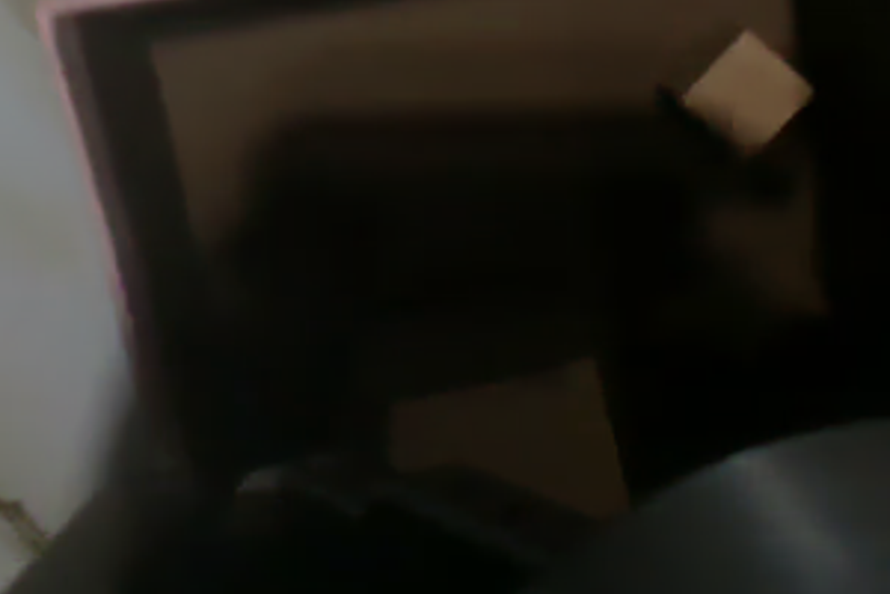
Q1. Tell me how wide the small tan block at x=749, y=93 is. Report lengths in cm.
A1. 1.9 cm

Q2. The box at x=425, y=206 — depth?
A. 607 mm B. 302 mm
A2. B.

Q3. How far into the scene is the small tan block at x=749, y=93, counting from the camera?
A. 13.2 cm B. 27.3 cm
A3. B.

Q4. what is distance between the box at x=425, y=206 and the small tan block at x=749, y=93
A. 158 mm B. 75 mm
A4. B.

